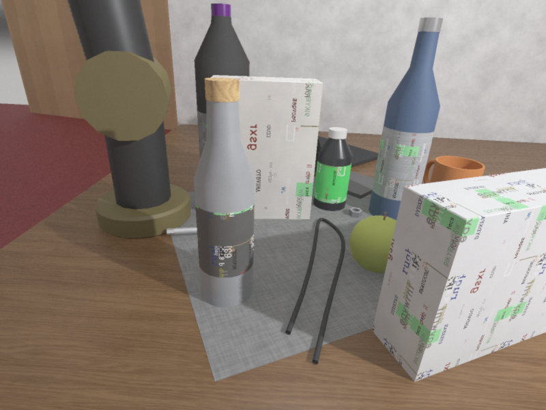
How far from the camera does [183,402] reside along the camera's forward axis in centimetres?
27.0

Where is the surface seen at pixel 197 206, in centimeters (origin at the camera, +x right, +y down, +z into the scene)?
(-7.4, 0.2, 33.0)

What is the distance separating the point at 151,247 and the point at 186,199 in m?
0.097

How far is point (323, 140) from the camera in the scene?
0.988 metres

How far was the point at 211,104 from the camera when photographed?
293mm

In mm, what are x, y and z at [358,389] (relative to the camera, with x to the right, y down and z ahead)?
(73, 156, 287)

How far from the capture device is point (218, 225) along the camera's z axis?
32.4 cm

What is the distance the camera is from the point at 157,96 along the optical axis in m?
0.420

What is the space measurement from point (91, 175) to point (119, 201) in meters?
2.409

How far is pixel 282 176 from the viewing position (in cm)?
52.6

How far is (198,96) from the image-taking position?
54.5 centimetres

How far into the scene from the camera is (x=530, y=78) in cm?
103.8

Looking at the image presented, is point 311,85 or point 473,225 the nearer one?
point 473,225

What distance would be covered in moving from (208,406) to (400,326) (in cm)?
17.7

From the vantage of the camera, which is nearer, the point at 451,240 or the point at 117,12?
the point at 451,240

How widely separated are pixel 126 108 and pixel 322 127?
2.670 feet

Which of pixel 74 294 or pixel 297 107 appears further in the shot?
pixel 297 107
